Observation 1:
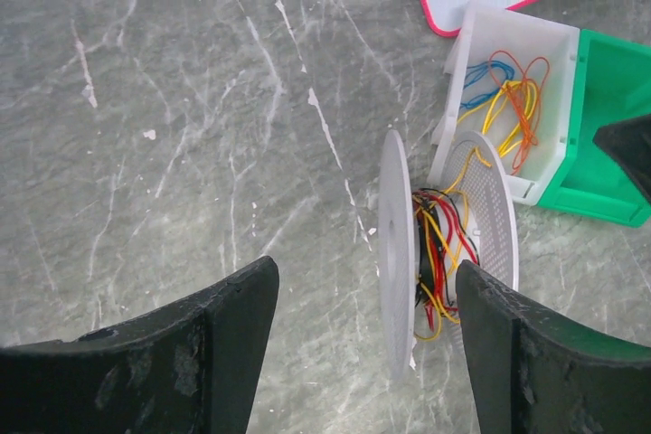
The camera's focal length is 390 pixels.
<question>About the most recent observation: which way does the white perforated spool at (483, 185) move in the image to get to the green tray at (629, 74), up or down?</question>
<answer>up</answer>
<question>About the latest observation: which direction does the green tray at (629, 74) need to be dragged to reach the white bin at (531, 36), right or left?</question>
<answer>left</answer>
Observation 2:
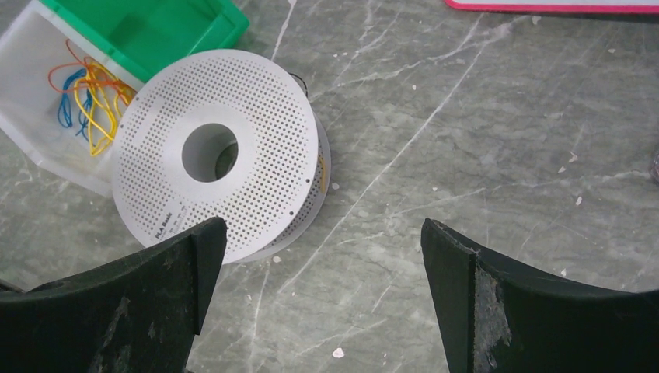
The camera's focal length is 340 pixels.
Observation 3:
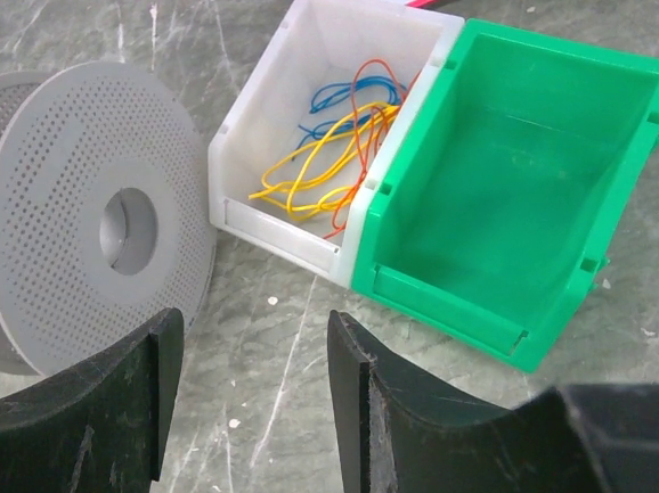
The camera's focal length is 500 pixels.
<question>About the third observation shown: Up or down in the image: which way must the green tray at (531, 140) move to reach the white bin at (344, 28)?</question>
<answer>up</answer>
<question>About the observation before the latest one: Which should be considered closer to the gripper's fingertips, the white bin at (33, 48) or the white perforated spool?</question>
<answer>the white perforated spool</answer>
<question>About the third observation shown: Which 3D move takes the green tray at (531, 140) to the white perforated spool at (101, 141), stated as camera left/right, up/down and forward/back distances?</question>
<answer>27.7 cm to the left / 2.1 cm down / 7.9 cm back</answer>
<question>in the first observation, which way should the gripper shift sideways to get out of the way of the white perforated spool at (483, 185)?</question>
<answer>left</answer>
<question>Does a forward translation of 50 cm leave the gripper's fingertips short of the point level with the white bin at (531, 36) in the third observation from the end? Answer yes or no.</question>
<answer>no</answer>
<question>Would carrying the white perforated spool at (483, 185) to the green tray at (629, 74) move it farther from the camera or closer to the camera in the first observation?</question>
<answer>farther</answer>
